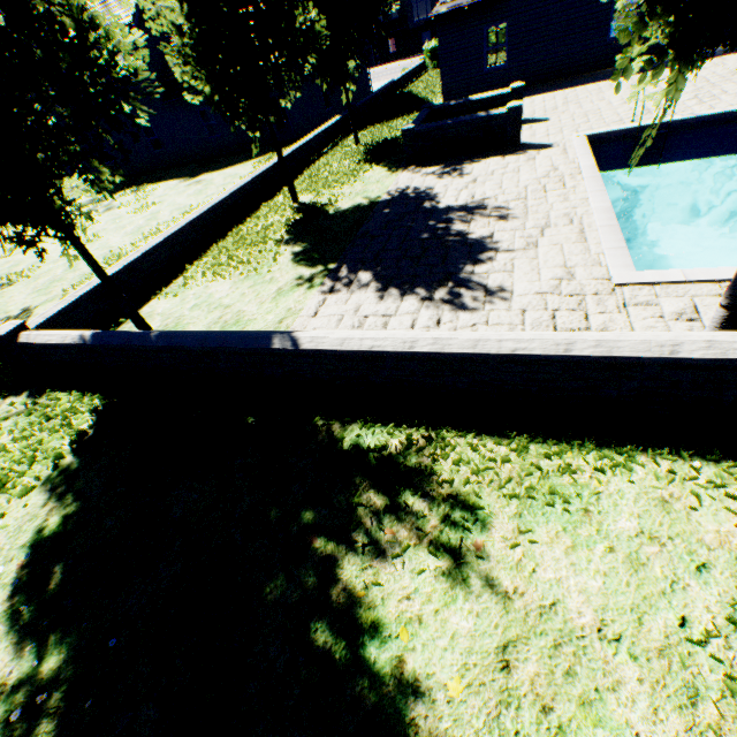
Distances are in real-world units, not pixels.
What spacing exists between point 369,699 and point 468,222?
7.97 meters

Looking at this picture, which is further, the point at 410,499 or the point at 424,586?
the point at 410,499

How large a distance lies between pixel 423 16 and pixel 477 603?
3141 inches

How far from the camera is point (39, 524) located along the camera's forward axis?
14.7ft

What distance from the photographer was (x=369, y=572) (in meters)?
3.22

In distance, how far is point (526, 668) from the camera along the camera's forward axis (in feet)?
8.30

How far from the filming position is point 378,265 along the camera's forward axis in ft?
24.5

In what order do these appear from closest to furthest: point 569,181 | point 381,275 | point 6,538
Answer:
point 6,538, point 381,275, point 569,181

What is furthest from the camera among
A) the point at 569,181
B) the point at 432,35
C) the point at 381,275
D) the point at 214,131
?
the point at 432,35

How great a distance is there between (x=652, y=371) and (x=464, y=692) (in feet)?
10.1

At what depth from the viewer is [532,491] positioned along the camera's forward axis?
336 centimetres

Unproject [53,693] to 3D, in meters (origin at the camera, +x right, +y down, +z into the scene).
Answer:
(-2.64, 2.72, 3.09)

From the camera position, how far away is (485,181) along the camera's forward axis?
9.56m

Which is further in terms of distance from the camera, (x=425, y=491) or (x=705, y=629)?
(x=425, y=491)

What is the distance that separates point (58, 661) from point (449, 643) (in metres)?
3.44

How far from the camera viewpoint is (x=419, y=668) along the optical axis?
2.66m

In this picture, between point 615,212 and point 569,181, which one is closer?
point 569,181

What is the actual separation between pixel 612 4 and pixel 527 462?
21.2 metres

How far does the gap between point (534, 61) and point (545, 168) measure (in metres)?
12.2

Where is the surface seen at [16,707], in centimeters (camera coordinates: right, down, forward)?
(-293, 283, 307)

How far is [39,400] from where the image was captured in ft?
21.7

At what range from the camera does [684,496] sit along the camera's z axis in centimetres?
309

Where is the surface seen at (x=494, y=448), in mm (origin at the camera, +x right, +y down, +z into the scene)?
(1310, 831, 3828)
